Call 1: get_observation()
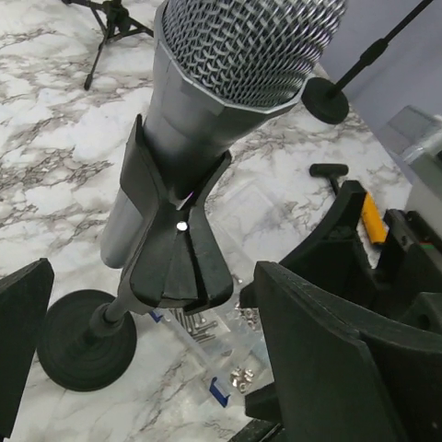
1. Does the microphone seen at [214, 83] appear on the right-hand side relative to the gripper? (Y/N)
Y
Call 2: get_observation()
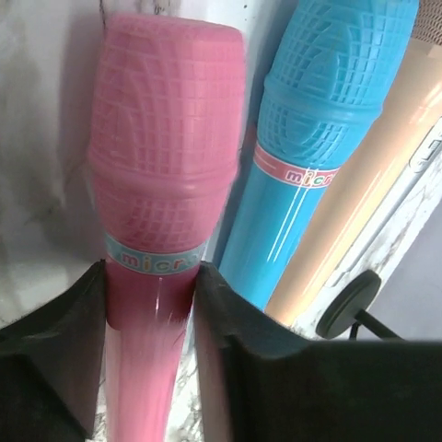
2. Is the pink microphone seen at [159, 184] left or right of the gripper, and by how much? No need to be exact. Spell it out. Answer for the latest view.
right: three millimetres
